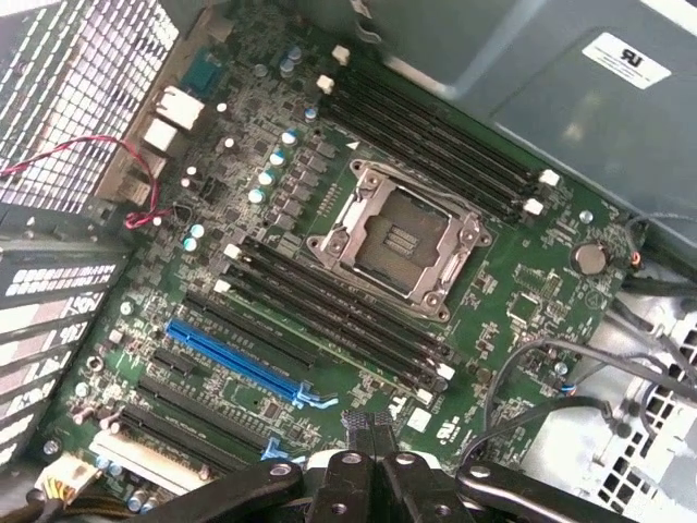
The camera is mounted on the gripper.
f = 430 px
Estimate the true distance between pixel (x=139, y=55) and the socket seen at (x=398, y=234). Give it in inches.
6.7

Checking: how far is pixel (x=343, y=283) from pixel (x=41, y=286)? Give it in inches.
6.3

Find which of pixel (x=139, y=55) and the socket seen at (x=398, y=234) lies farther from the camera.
socket seen at (x=398, y=234)

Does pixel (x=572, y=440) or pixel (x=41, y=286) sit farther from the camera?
pixel (x=572, y=440)

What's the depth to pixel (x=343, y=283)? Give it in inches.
10.8

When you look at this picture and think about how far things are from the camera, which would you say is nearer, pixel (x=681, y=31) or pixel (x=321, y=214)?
pixel (x=681, y=31)

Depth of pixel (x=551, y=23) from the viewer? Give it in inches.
6.7

